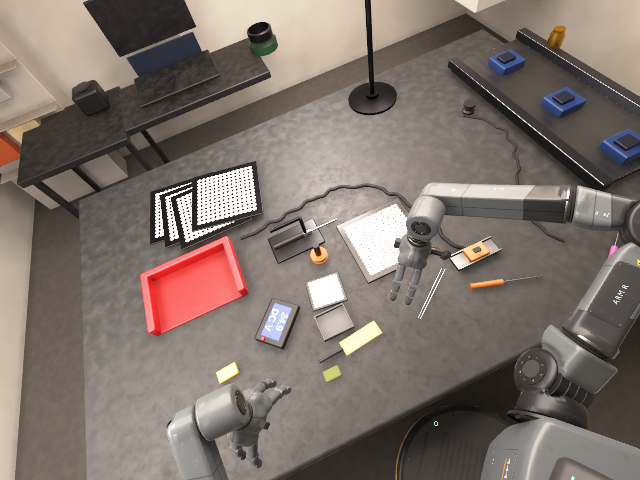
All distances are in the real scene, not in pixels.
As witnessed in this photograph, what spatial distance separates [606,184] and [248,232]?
143.1cm

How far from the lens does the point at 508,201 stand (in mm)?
760

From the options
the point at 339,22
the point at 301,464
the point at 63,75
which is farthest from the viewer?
the point at 339,22

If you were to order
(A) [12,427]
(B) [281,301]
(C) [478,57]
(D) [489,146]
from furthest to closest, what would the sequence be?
1. (A) [12,427]
2. (C) [478,57]
3. (D) [489,146]
4. (B) [281,301]

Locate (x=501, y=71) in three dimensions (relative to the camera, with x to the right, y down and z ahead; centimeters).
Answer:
(91.4, -84.9, 175.5)

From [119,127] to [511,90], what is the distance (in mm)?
2260

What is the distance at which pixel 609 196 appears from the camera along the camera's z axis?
0.67 meters

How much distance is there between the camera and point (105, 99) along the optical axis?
2.27 m

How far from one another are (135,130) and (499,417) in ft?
8.21

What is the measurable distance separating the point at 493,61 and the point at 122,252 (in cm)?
205.7

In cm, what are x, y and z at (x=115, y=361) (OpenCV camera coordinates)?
(-79.2, 47.1, 135.0)

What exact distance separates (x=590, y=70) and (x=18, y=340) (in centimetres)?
361.8

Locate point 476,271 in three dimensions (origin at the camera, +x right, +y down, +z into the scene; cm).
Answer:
(58.1, 11.7, 129.5)

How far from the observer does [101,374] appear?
52.45 inches

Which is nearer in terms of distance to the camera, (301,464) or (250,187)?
(301,464)

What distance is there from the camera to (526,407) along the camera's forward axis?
0.66 m

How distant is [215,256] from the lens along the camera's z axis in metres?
1.51

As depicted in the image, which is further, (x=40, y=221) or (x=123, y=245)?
(x=40, y=221)

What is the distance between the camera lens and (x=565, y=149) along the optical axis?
1419 millimetres

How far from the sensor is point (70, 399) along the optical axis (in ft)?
6.81

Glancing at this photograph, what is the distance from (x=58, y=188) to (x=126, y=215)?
162.8 cm

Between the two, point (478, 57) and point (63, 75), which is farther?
point (63, 75)

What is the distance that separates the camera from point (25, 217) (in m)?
2.86
